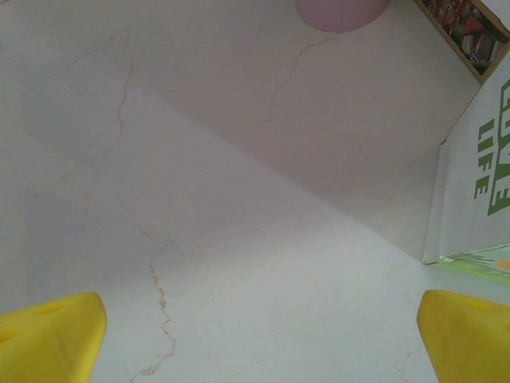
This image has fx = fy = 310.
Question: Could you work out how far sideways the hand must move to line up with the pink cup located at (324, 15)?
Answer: 2.7 inches to the right

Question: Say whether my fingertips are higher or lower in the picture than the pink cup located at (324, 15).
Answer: lower

